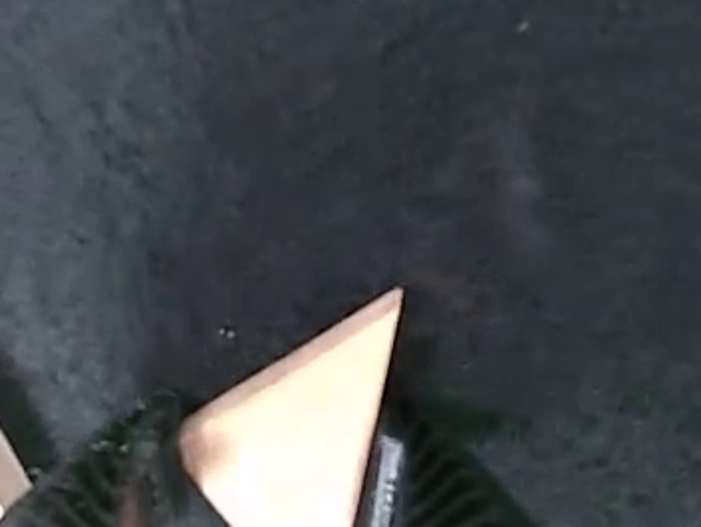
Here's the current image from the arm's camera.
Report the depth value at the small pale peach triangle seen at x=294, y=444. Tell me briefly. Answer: Maybe 10.8 cm.
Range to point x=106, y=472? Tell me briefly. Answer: Its depth is about 10.3 cm.
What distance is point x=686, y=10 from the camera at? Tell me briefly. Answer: About 9.0 cm from the camera.
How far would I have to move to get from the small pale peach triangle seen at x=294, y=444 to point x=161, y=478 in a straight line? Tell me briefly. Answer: Somewhere around 1.6 cm.
